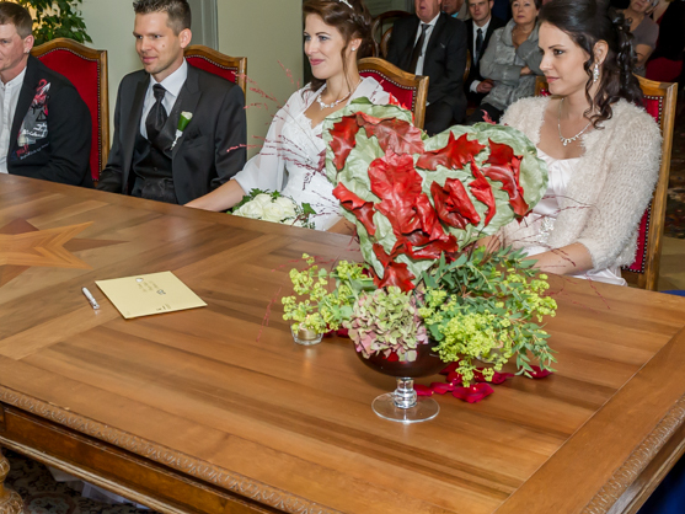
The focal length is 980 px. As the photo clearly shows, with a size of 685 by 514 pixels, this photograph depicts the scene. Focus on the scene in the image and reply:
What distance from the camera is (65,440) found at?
1550 millimetres

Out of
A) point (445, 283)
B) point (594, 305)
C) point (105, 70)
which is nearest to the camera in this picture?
point (445, 283)

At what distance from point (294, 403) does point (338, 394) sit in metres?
0.08

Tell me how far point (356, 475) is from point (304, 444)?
10 centimetres

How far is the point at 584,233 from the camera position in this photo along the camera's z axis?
2579mm

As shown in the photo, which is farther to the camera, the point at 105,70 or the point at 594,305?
the point at 105,70

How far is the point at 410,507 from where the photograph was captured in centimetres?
129

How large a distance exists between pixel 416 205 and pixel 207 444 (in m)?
0.45

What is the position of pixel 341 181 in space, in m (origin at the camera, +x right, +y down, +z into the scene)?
(0.00, -0.11, 1.46)

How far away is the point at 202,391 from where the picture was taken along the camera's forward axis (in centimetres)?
158

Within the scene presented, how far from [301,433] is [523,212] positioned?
1.48 feet

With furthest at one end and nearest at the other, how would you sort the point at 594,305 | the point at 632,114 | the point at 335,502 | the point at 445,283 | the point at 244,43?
the point at 244,43 → the point at 632,114 → the point at 594,305 → the point at 445,283 → the point at 335,502

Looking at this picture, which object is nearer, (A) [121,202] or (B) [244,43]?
(A) [121,202]

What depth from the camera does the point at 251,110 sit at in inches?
214

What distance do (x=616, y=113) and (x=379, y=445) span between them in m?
1.48

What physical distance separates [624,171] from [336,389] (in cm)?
126

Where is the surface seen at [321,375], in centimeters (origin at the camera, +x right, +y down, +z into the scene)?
(-4, 19, 165)

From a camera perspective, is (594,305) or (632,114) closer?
(594,305)

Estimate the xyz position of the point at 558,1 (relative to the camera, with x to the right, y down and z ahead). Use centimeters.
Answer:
(55, -65, 258)

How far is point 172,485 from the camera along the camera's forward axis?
144cm

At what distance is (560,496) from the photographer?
1.32 meters

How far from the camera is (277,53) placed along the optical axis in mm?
5702

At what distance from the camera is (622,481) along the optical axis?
1368 mm
